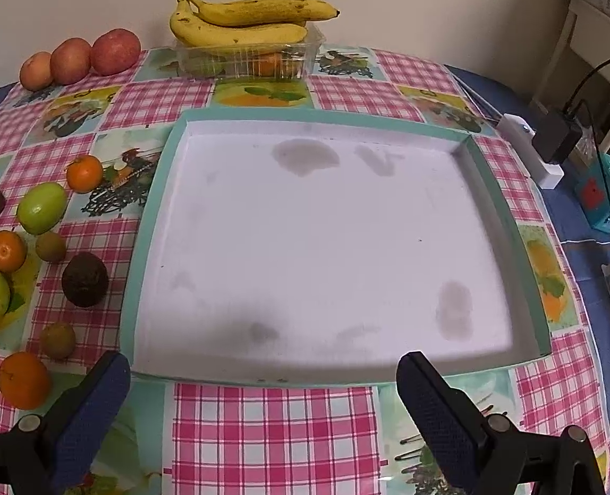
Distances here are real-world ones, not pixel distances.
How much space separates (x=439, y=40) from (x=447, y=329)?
20.19 inches

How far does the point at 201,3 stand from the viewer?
311 mm

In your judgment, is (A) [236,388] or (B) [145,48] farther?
(B) [145,48]

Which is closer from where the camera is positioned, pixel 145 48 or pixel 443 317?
pixel 443 317

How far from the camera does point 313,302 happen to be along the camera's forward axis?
211 mm

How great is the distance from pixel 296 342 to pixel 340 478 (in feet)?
0.294

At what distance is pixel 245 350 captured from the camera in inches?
7.44

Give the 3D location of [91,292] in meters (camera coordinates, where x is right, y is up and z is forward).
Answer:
(-0.136, -0.028, 0.176)

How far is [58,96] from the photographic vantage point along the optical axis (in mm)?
338

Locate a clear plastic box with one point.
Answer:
(252, 57)

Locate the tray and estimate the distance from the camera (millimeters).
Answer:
[151, 227], 205 millimeters

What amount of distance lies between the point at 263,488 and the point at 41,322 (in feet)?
0.628

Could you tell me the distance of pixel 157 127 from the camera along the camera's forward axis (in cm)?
29.5

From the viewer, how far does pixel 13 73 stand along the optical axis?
0.370 metres

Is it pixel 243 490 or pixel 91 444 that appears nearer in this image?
pixel 91 444

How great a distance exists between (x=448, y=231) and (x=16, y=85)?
727mm

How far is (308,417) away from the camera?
0.568 feet

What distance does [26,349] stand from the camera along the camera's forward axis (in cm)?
16.2

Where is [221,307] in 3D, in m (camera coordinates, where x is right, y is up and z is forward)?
(-0.053, -0.038, 0.201)
